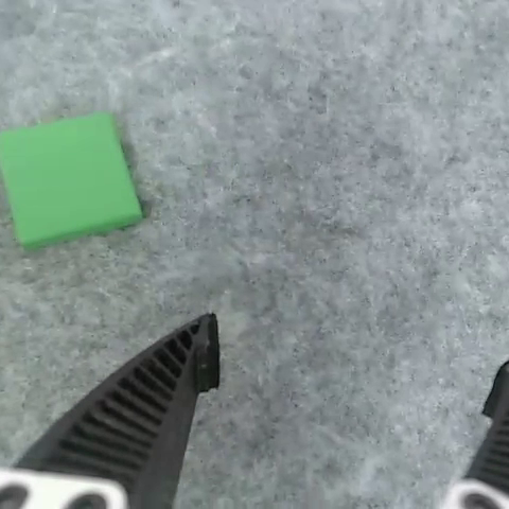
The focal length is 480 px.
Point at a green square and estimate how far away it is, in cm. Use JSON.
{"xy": [67, 178], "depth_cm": 14.6}
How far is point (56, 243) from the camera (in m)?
0.147
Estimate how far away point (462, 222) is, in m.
0.183
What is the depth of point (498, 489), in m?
0.082
